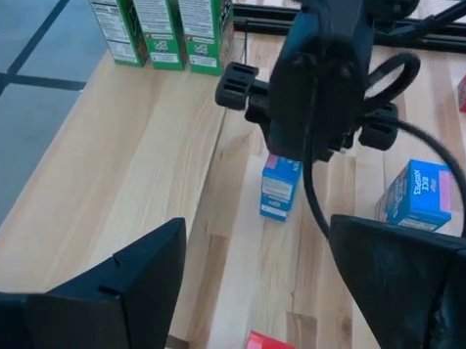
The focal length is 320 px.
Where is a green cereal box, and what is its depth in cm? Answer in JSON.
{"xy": [160, 25], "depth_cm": 37.5}
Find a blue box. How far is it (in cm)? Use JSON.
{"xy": [281, 169], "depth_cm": 38.1}
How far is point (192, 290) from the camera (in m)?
0.427
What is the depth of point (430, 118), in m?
0.562
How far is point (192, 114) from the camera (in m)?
0.393
